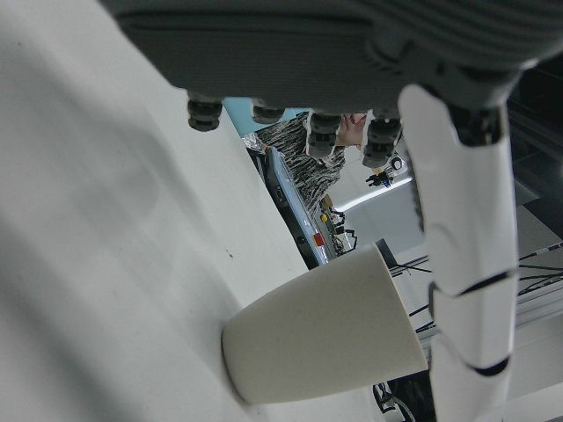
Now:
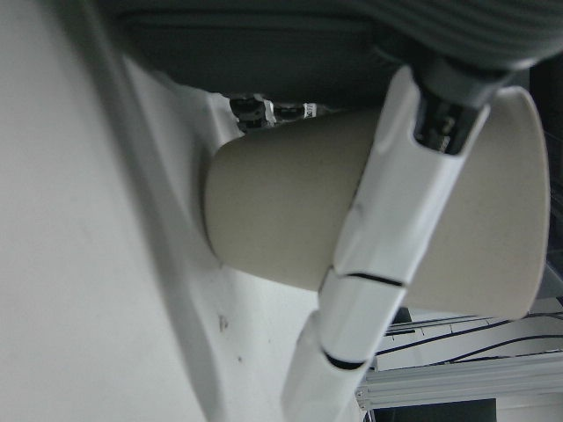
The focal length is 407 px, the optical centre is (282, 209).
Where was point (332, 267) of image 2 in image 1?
on the gripper
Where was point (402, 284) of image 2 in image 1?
on the gripper
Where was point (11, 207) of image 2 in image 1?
out of view
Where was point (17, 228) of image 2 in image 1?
out of view
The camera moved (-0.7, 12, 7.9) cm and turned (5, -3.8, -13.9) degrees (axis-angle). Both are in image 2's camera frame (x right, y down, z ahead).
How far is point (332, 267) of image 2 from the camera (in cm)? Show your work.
Match in image 1: it moves with the camera, so can't triangulate
Depth ≈ 9.9 cm
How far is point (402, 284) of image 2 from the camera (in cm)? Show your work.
Match in image 1: it moves with the camera, so can't triangulate
Depth ≈ 8.8 cm
